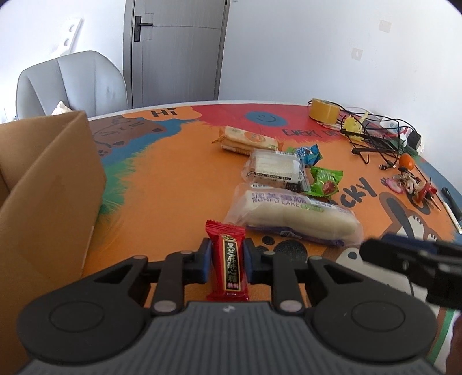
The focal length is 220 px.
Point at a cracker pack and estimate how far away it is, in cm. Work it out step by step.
Position in the image: (248, 140)
Edges: (243, 154), (249, 131)
Span in the image = sqrt((249 - 243)^2 + (154 - 131)^2) = 24 px
Real span: about 3.4 cm
Depth = focal length * real span / span in the image = 220 * 3.4 / 24 = 31.2 cm
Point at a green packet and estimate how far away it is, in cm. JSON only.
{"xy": [325, 180], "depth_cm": 23.9}
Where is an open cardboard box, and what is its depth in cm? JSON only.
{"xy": [49, 185], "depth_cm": 9.2}
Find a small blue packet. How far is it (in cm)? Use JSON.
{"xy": [309, 153], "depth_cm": 27.9}
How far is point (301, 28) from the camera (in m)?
0.859
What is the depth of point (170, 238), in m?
0.182
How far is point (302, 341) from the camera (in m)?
0.043
